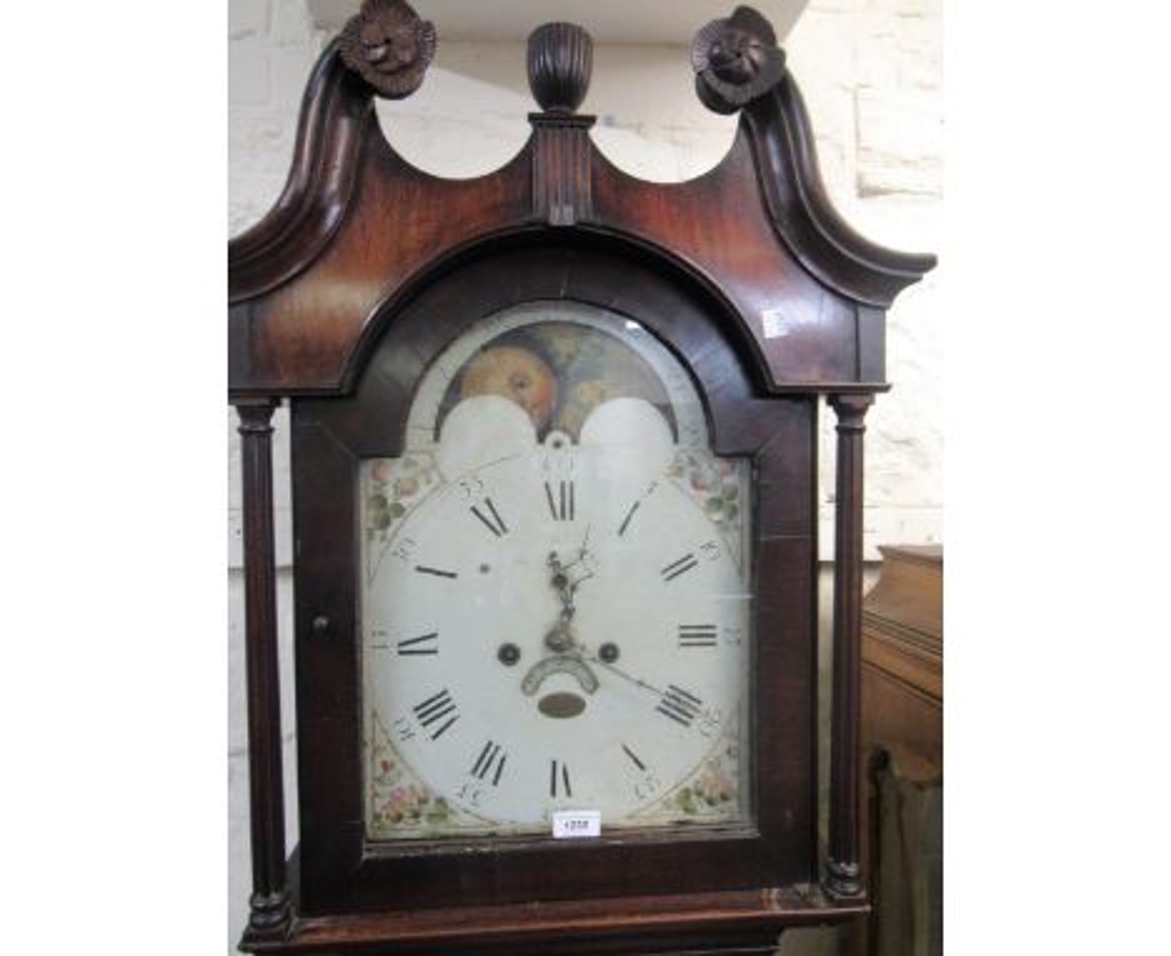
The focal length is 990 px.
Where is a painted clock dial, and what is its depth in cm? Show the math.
Location: (556, 589)
Edges: (546, 829), (566, 304)
Span in pixels = √((566 - 546)² + (829 - 304)²) = 525 px
True span ≈ 49.8 cm
Depth = focal length · true span / span in pixels = 990 · 49.8 / 525 = 93.9 cm
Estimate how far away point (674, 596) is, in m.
0.954
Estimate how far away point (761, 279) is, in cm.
91.5
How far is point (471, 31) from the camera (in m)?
1.262
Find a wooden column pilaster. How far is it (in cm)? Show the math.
Location: (261, 674)
Edges: (256, 404), (271, 934)
Span in pixels = √((271 - 256)² + (934 - 404)²) = 530 px
True span ≈ 47.5 cm
Depth = focal length · true span / span in pixels = 990 · 47.5 / 530 = 88.7 cm
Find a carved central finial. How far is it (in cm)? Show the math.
Location: (559, 66)
Edges: (559, 23), (559, 111)
Span in pixels = 111 - 23 = 88 px
True span ≈ 7.8 cm
Depth = focal length · true span / span in pixels = 990 · 7.8 / 88 = 87.8 cm
